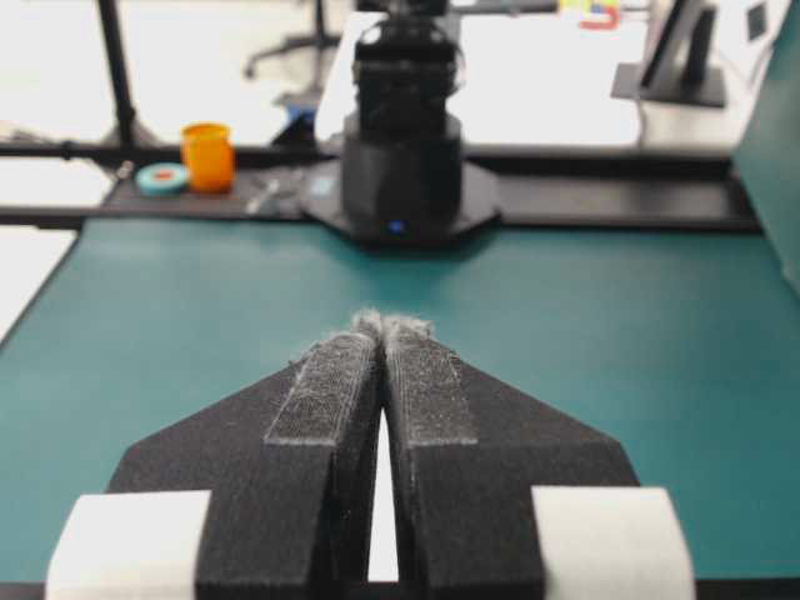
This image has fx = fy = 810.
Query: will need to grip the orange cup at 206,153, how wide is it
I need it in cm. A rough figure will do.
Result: 5 cm
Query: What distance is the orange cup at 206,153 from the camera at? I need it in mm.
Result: 861 mm
